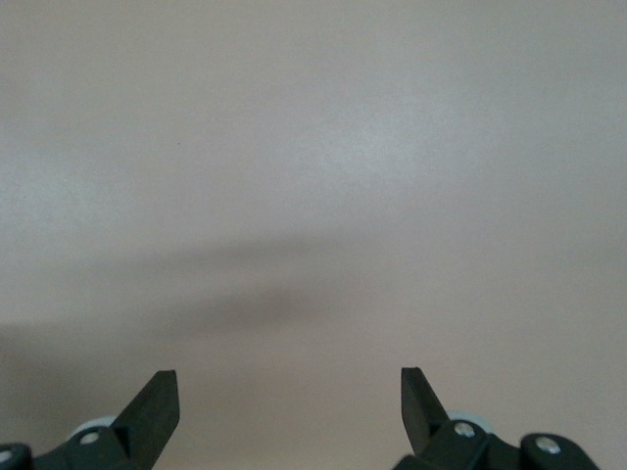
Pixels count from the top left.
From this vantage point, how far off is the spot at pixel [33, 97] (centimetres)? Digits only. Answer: 54.4
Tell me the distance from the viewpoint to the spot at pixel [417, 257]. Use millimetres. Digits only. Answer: 569
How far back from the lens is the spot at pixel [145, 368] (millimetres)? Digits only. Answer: 594
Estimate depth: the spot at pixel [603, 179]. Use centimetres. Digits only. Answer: 55.1
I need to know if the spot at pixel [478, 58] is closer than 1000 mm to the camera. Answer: yes
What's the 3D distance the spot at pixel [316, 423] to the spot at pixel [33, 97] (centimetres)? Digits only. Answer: 65.0
